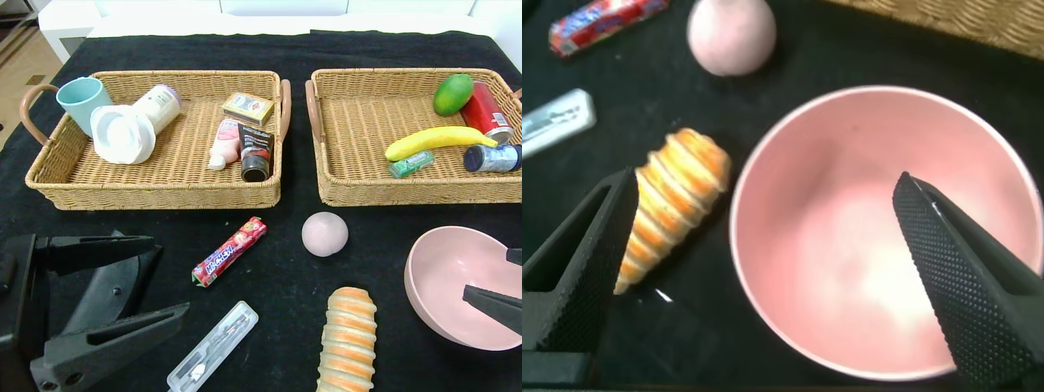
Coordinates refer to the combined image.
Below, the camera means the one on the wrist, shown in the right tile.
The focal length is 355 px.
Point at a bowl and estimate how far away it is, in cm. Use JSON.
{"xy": [883, 218], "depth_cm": 24.2}
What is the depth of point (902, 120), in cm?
20.2
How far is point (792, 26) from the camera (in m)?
0.291
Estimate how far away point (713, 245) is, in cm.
28.0
